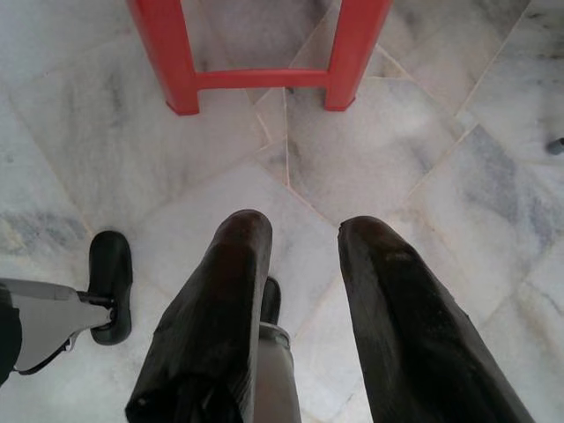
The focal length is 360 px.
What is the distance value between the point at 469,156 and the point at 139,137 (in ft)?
2.038

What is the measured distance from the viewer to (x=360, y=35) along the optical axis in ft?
1.408

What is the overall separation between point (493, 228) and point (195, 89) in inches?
23.59

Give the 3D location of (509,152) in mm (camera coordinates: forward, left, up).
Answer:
(680, -446, 107)

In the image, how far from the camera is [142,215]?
64.3 cm

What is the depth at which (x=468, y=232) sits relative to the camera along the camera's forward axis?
0.671m

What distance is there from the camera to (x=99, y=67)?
649 mm

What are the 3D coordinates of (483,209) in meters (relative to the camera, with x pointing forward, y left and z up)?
(0.674, -0.390, -0.004)

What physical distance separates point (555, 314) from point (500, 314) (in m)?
0.108

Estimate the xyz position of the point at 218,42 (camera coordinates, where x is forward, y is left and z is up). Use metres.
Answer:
(0.658, 0.113, 0.306)

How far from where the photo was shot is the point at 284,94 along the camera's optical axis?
0.661 meters

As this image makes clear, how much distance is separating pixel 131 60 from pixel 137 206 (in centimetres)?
27.0

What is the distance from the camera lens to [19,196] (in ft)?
2.089

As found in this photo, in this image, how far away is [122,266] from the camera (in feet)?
2.019

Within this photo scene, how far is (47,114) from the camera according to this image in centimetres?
64.3

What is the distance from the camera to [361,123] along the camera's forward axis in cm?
66.7

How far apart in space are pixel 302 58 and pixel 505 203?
1.562 ft

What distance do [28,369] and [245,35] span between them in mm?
602
